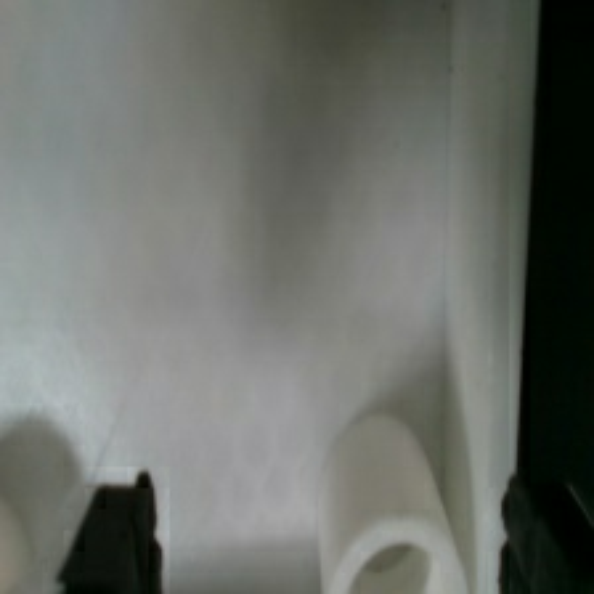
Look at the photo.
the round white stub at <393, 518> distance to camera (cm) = 9.3
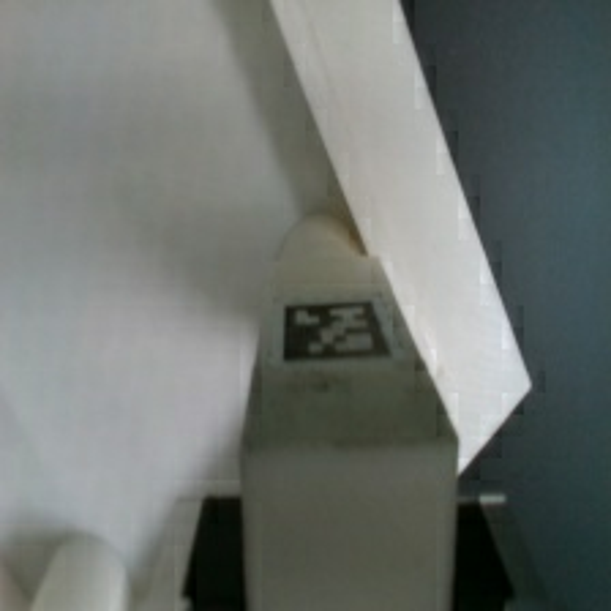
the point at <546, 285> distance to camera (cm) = 15.5
